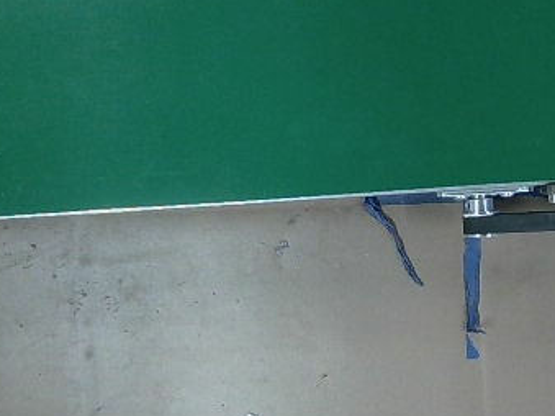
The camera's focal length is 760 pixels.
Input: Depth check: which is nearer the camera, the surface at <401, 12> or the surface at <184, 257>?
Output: surface at <401, 12>
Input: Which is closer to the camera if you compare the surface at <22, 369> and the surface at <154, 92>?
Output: surface at <154, 92>
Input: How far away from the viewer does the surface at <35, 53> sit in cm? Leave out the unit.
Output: 42.3
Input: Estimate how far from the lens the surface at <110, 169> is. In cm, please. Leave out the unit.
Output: 41.6
